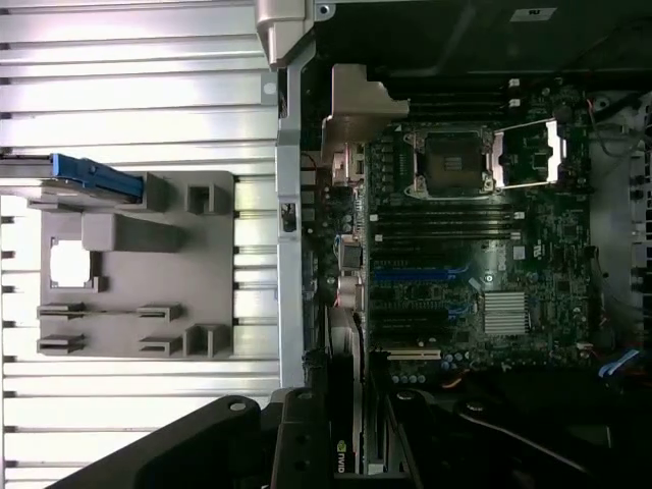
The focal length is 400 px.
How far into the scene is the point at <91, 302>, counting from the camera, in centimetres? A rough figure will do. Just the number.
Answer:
44
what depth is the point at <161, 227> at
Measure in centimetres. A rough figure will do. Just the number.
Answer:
40
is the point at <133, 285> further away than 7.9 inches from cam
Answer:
yes
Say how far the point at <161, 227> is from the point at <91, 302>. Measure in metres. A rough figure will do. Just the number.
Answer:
0.13
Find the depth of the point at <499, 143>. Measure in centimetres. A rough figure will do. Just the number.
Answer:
41
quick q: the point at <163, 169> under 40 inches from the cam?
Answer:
yes
